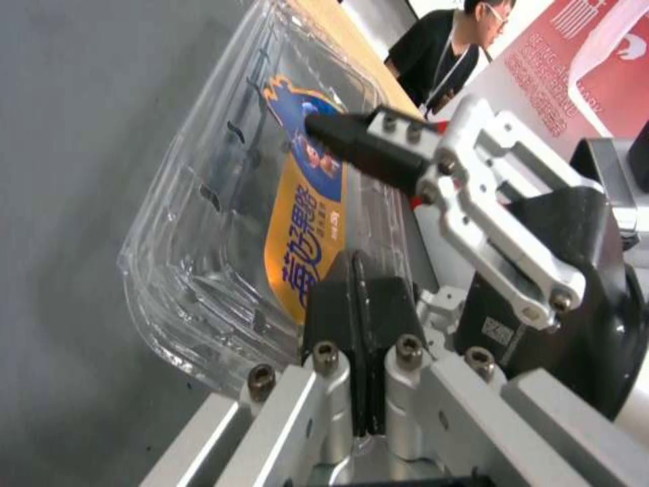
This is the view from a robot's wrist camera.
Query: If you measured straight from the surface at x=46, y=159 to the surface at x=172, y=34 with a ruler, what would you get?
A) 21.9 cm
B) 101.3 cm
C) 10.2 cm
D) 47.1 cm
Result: C)
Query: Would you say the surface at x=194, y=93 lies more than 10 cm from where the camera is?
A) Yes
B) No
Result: A)
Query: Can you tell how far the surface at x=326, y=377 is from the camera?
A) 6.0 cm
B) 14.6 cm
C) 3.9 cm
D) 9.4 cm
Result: D)
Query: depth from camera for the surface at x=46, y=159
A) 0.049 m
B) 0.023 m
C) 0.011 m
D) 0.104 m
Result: D)
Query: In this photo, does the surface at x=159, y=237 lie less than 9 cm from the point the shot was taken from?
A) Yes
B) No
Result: B)
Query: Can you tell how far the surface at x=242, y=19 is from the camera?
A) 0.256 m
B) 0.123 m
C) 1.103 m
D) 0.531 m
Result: A)
